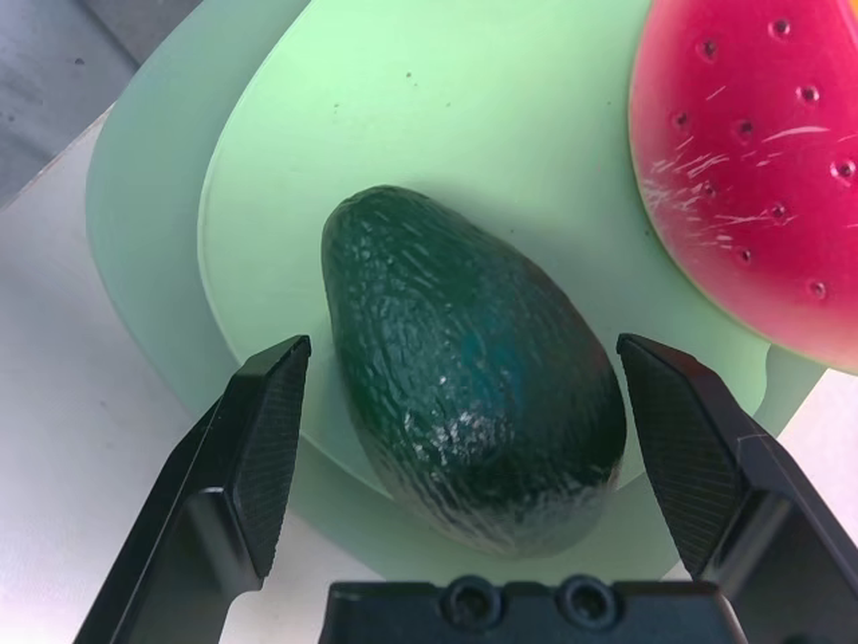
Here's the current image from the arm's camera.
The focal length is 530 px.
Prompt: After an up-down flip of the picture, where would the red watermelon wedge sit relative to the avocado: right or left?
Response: Right

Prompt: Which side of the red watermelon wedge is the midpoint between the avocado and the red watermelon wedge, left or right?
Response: Left

